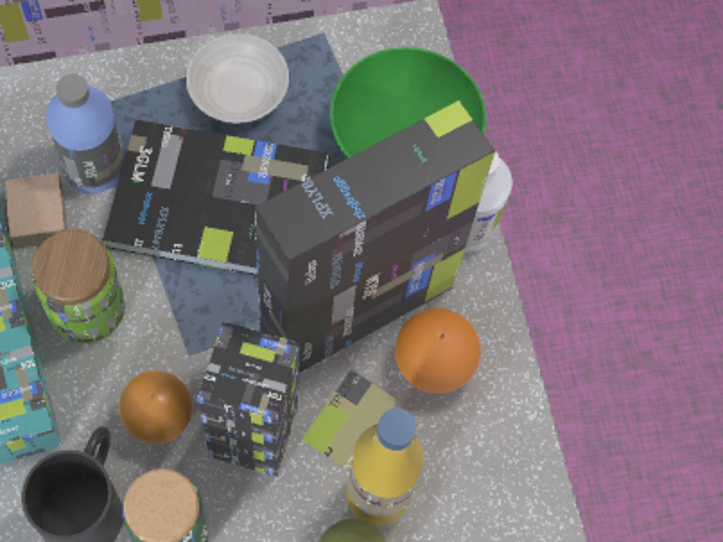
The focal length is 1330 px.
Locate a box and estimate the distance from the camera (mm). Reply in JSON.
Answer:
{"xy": [34, 209], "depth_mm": 1326}

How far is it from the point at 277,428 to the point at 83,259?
0.833ft

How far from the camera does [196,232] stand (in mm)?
1334

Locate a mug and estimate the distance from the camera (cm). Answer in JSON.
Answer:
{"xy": [74, 499], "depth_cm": 124.1}

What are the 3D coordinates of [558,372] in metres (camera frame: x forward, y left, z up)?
(2.298, -0.335, -0.172)

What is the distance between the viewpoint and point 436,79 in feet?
4.64

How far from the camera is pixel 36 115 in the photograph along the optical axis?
1.40m

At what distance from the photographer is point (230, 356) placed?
110.6cm

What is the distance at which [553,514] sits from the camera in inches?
49.88

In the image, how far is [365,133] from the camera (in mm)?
1405

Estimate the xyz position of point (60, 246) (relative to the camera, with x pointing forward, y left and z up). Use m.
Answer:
(1.217, 0.280, 0.022)

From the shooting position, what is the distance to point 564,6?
258.6 cm

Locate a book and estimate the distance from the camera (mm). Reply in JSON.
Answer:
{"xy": [200, 194], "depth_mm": 1351}

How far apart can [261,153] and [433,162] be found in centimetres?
34.7

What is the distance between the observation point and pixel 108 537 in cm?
120.3

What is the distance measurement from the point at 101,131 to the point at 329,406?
0.35 m
